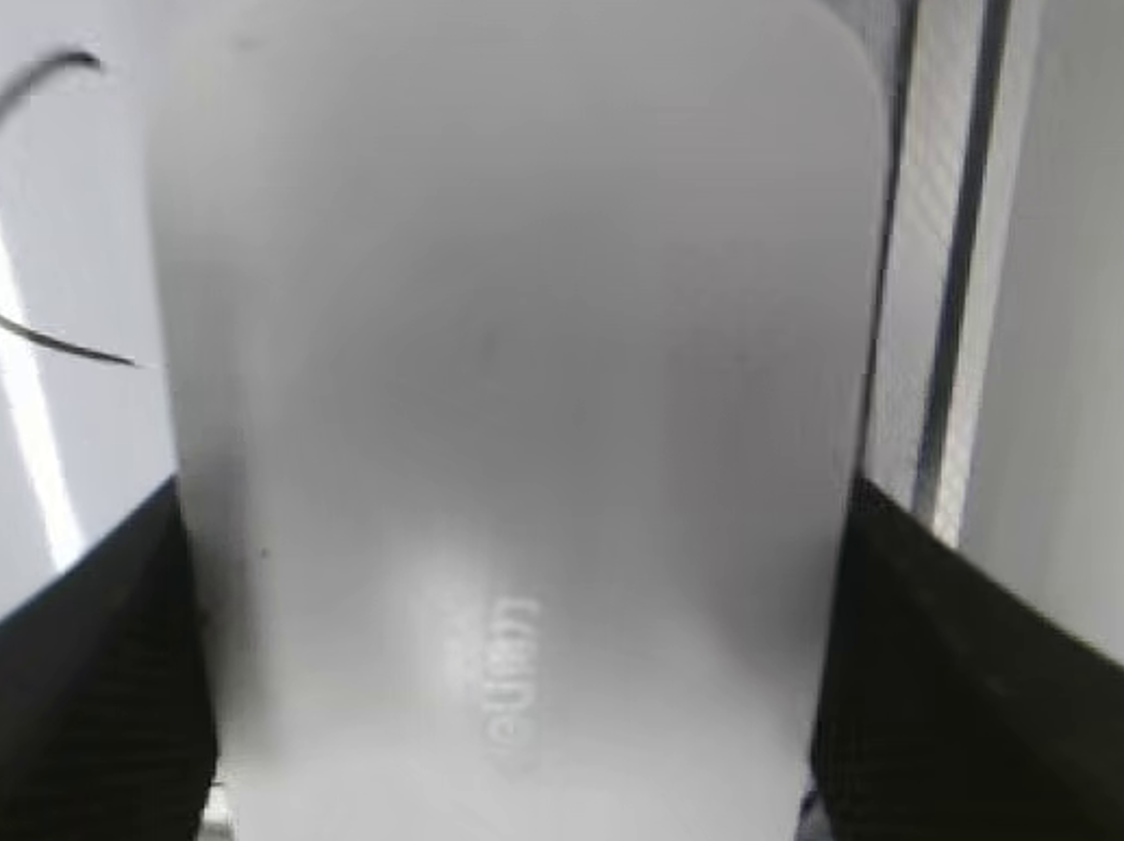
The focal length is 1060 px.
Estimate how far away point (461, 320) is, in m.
0.091
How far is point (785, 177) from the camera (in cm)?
8.9
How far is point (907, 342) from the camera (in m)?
0.186
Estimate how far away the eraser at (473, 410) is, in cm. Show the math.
Real size ≈ 6.1 cm
Opposite edges: (177, 410), (855, 410)
Size in the image = 855 − 177 = 678 px
Depth = focal length × real size / size in the image = 1060 × 6.1 / 678 = 9.5 cm
